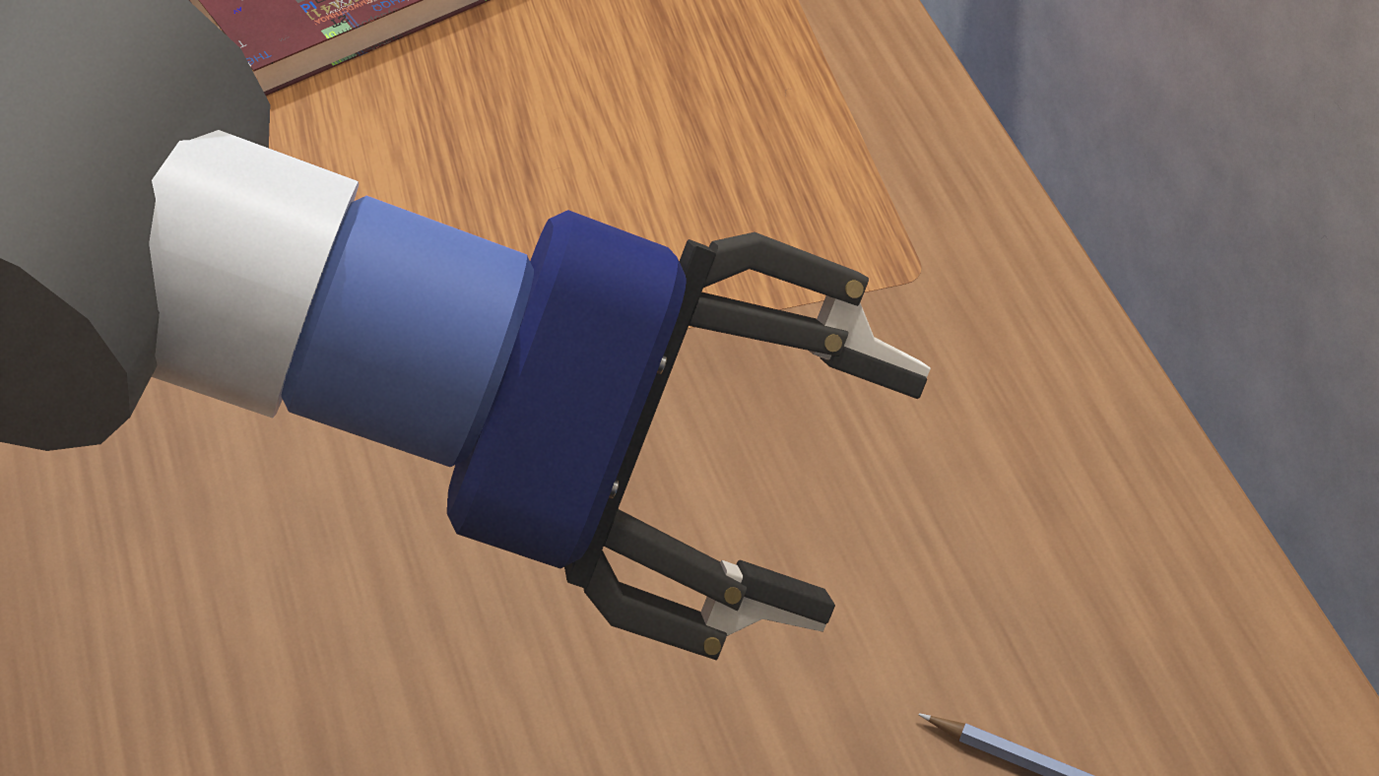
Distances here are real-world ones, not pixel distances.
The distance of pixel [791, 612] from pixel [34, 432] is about 0.20 meters.
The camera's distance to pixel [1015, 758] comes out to 0.59 meters.
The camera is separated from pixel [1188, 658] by 0.62 meters.
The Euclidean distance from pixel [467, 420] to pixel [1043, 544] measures 0.29 meters.
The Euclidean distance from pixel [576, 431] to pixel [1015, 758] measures 0.24 meters.
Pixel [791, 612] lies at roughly 0.47 meters from the camera.
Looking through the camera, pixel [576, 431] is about 0.43 meters away.
